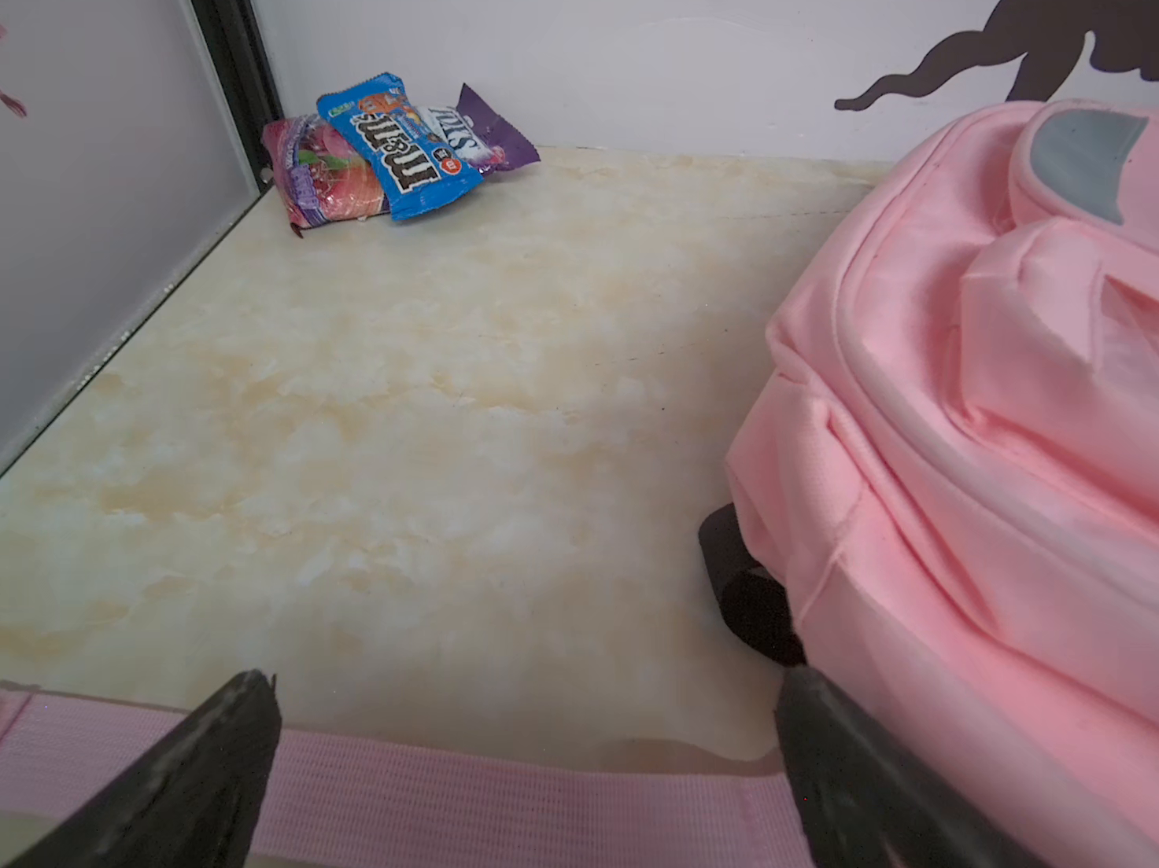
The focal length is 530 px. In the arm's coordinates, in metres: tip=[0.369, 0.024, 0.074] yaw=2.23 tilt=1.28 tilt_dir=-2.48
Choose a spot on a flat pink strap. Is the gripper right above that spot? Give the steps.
Flat pink strap: pixel (494, 799)
Where the gripper would land: (520, 796)
Gap right in the picture ≈ -0.007 m
Gap up in the picture ≈ -0.001 m
Picture right, in the arm's axes = (cos(yaw), sin(yaw)) = (cos(2.23), sin(2.23)) = (-0.612, 0.790)
Picture up, in the arm's axes = (-sin(yaw), cos(yaw)) = (-0.790, -0.612)
Move = gap right × picture right + gap up × picture up = -0.007 × (-0.612, 0.790) + (-0.001) × (-0.790, -0.612) = (0.005, -0.005) m
New position = tip + move = (0.369, 0.024) + (0.005, -0.005) = (0.374, 0.019) m
Length of the move = √(0.005² + (-0.005)²) = 0.007 m
Lined up (within 0.02 m)? 0.007 < 0.02, so yes
